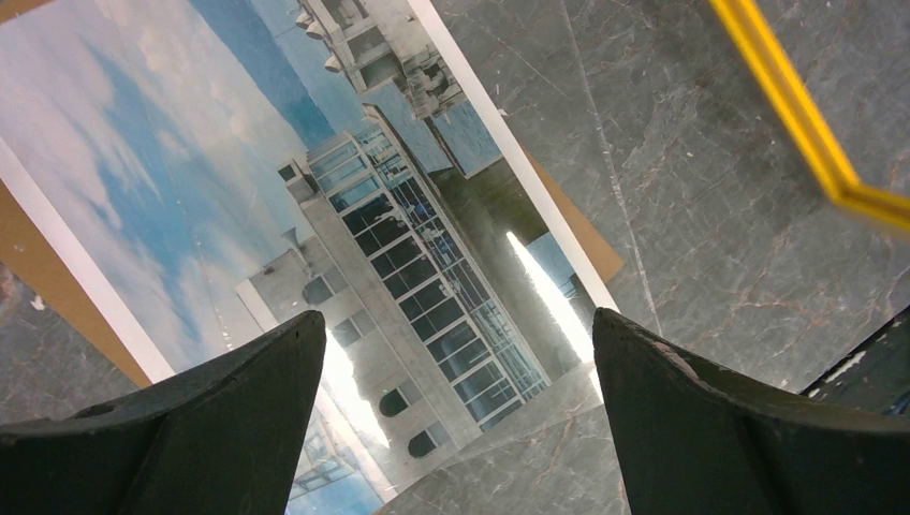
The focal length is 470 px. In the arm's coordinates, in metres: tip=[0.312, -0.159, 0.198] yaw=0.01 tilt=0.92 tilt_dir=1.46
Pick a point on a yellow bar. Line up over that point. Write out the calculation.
Yellow bar: pixel (874, 203)
Going straight down, the gripper lands at: (417, 293)
Offset right in the picture: about 0.385 m
Offset up in the picture: about 0.071 m
Picture right, in the arm's axes = (cos(yaw), sin(yaw)) = (cos(0.01), sin(0.01)) = (1.000, 0.010)
Picture up, in the arm's axes = (-sin(yaw), cos(yaw)) = (-0.010, 1.000)
Move = offset right * picture right + offset up * picture up = 0.385 * (1.000, 0.010) + 0.071 * (-0.010, 1.000) = (0.384, 0.075) m
New position = tip + move = (0.312, -0.159) + (0.384, 0.075) = (0.696, -0.084) m
Length of the move = sqrt(0.384^2 + 0.075^2) = 0.391 m
Already lined up (within 0.02 m)? 0.391 >= 0.02, so no
